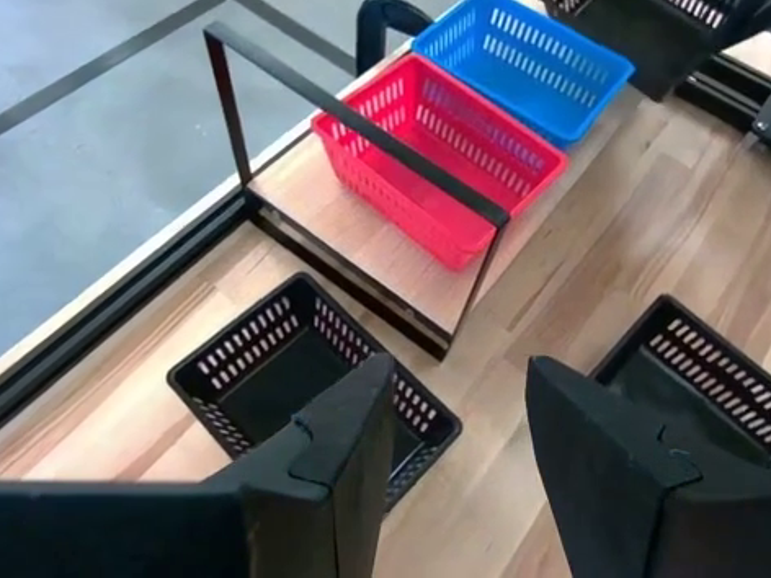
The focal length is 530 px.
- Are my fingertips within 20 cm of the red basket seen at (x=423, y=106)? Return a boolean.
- false
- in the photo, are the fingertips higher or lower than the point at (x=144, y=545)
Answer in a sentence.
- In the photo, the fingertips appear higher than the point at (x=144, y=545).
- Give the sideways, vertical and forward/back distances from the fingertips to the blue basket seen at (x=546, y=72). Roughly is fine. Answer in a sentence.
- To touch the blue basket seen at (x=546, y=72), the robot must shift its gripper 10 cm right, 8 cm up and 42 cm forward.
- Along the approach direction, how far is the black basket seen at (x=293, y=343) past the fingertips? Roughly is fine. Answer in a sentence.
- Ignoring sideways offset, the black basket seen at (x=293, y=343) is ahead of the fingertips along the approach axis by 27 cm.
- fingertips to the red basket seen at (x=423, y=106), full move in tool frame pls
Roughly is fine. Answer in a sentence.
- Using the gripper's own axes, the move from the fingertips to the red basket seen at (x=423, y=106) is 1 cm left, 5 cm up and 37 cm forward.
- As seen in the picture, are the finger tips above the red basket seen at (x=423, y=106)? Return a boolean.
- False.
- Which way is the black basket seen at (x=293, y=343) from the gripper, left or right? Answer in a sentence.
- Measured against the claw, the black basket seen at (x=293, y=343) lies left.
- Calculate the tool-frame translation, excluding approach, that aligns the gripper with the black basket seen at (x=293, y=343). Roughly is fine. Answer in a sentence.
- Aligning the claw with the black basket seen at (x=293, y=343) in the gripper's own frame takes 11 cm left and 12 cm down.
